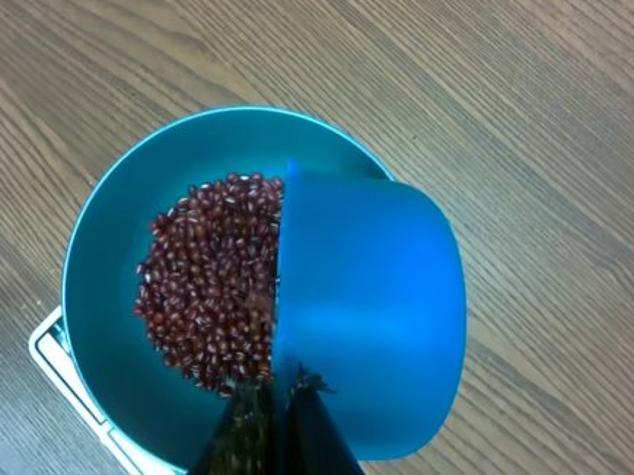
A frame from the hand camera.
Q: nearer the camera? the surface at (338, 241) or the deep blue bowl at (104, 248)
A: I'd say the surface at (338, 241).
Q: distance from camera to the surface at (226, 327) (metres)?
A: It's about 0.256 metres away.
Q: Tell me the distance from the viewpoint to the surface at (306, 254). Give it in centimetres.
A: Roughly 10.1 centimetres.
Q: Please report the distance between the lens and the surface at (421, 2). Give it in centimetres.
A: About 32.8 centimetres from the camera.
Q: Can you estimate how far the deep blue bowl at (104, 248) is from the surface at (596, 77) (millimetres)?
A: Somewhere around 330 millimetres.
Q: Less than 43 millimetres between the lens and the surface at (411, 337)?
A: No
